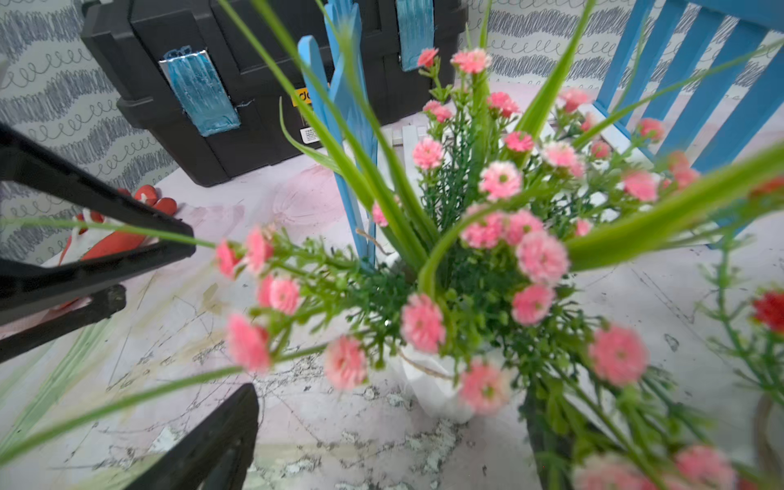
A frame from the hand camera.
- Are my fingertips within 500 mm of the black toolbox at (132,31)? Return a boolean.
- True
